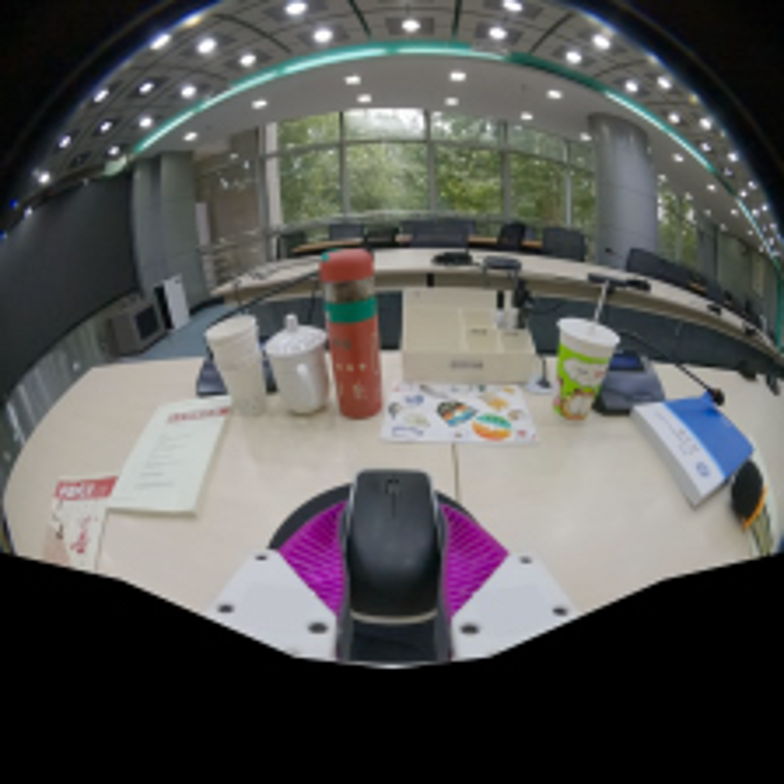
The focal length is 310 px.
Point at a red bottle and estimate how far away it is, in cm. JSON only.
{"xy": [348, 274], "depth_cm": 32.9}
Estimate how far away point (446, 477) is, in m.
0.33
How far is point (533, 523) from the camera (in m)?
0.27
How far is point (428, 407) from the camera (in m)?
0.44
